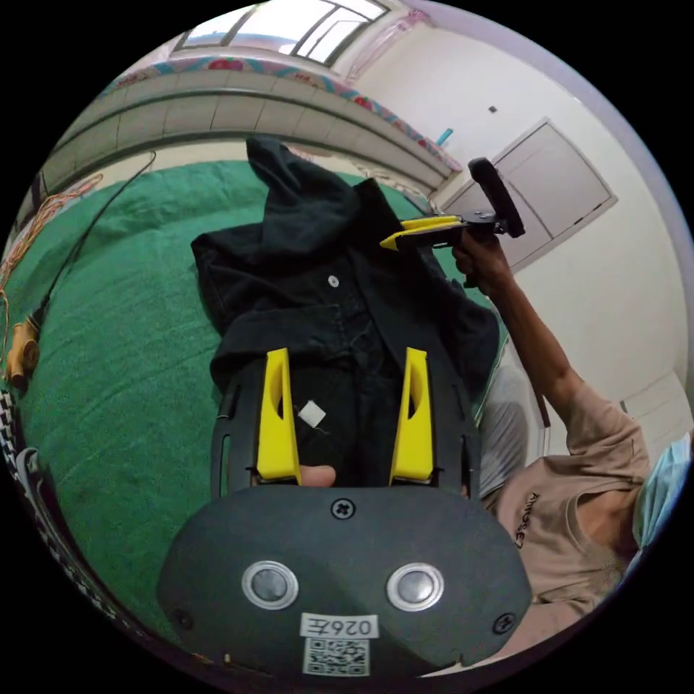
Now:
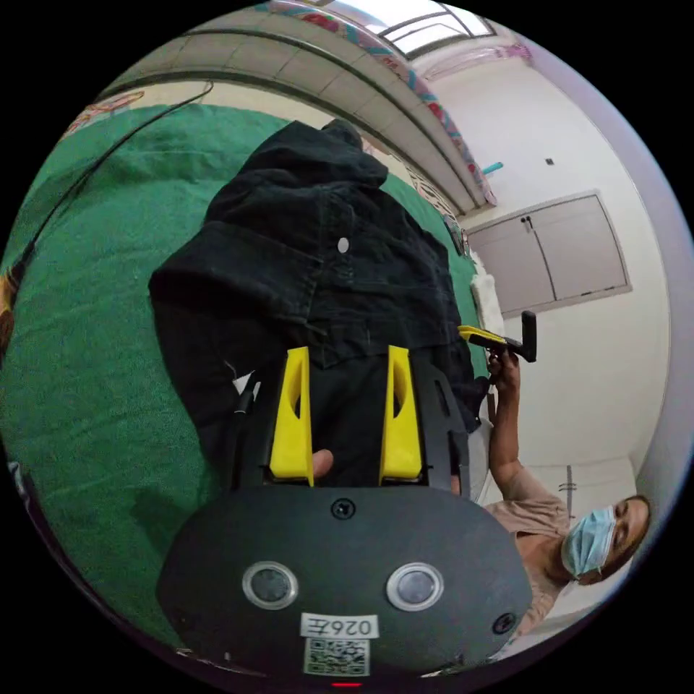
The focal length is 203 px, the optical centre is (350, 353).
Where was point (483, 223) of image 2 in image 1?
[457, 191]
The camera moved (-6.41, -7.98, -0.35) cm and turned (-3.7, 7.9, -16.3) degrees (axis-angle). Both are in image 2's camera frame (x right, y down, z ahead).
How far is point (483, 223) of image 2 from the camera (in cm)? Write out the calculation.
In image 1: (457, 191)
Lens distortion: too large to triangulate
Depth ~ 170.3 cm
